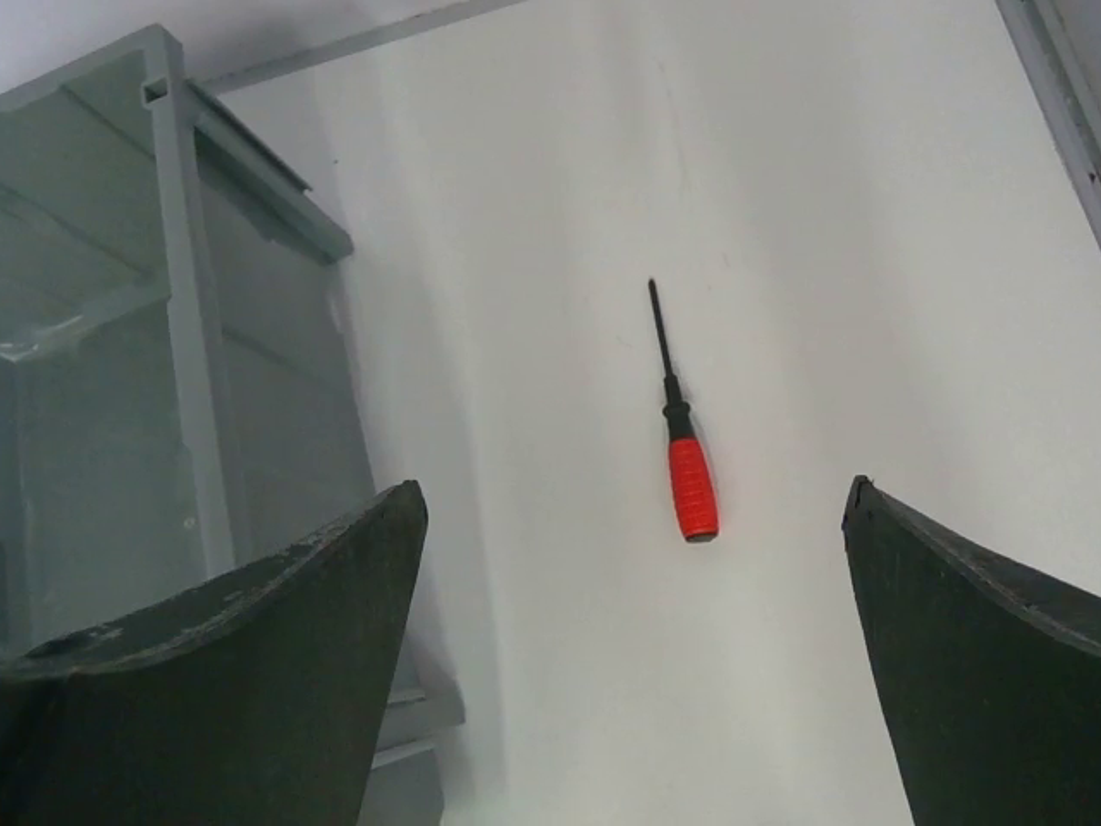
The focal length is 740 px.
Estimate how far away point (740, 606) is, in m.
0.403
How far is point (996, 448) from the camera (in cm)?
40.1
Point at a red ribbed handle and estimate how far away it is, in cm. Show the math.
Location: (692, 489)
Edges: (682, 439), (703, 541)
Span in pixels = √((703 − 682)² + (541 − 439)²) = 104 px
Physical span ≈ 5.7 cm
Depth = focal length × physical span ÷ span in pixels = 740 × 5.7 ÷ 104 = 40.6 cm
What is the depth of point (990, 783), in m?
0.090
